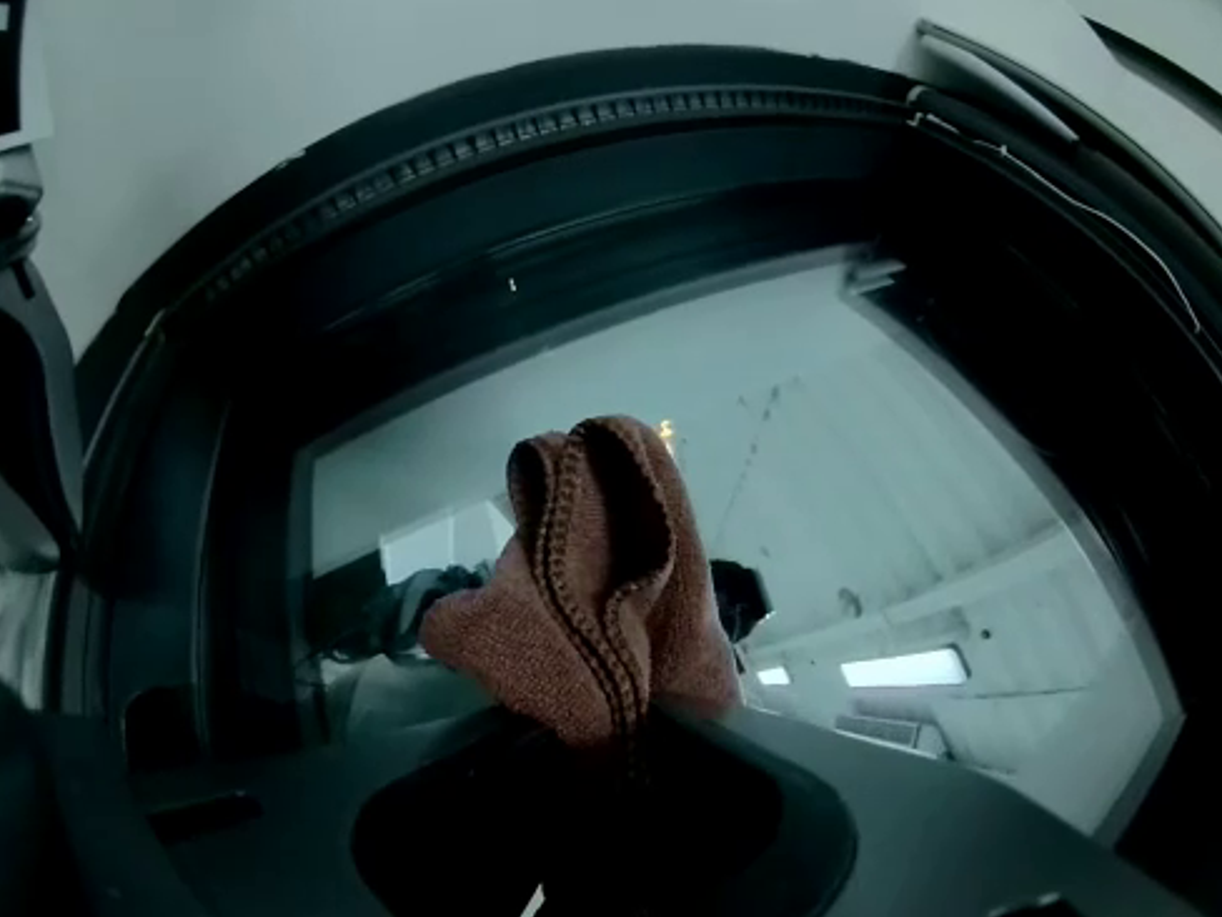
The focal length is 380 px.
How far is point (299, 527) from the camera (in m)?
0.293
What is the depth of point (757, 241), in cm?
33.7
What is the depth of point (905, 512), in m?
1.697
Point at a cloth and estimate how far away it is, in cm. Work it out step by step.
Location: (592, 620)
Edges: (421, 641), (704, 554)
Size in pixels = sqrt((704 - 421)^2 + (641 - 554)^2) = 296 px
Real size: about 7.8 cm
Depth = focal length * real size / size in pixels = 380 * 7.8 / 296 = 10.0 cm
